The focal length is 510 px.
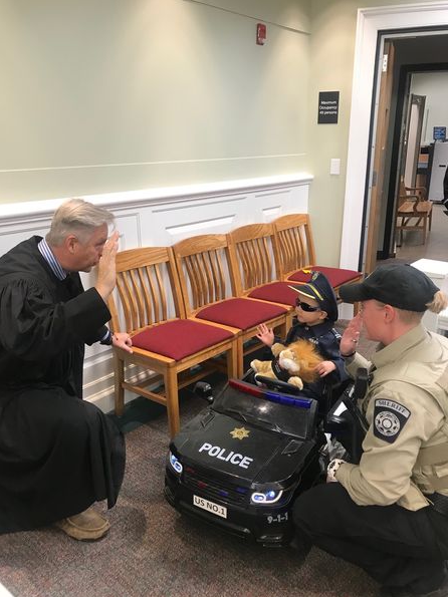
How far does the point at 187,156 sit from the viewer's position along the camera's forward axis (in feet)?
10.1

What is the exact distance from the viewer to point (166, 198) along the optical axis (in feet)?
9.36

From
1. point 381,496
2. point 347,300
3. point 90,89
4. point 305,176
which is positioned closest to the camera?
point 381,496

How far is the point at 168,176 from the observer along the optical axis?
2962 millimetres

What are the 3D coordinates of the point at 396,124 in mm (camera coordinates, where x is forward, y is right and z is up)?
(5631, 1889, 1906)

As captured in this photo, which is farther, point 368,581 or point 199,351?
point 199,351

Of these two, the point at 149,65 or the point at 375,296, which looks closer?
the point at 375,296

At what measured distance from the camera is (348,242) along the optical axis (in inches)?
161

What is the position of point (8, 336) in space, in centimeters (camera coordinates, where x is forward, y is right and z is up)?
(161, -68, -12)

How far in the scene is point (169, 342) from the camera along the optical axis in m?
2.49

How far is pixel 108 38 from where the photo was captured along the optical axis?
8.14ft

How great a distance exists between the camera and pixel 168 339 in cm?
252

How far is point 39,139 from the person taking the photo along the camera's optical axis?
2298 mm

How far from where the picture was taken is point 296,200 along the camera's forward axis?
4.03m

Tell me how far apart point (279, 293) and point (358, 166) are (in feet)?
4.47

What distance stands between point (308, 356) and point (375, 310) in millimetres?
654

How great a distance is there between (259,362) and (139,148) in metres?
1.34

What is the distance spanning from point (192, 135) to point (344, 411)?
6.43 feet

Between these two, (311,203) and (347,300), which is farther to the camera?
(311,203)

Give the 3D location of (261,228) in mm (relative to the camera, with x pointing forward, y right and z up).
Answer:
(3557, 261, 487)

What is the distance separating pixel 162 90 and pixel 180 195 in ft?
1.87

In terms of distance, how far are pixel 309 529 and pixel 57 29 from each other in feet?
7.42

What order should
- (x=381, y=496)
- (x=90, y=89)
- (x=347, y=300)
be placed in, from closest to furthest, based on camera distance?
(x=381, y=496) → (x=347, y=300) → (x=90, y=89)
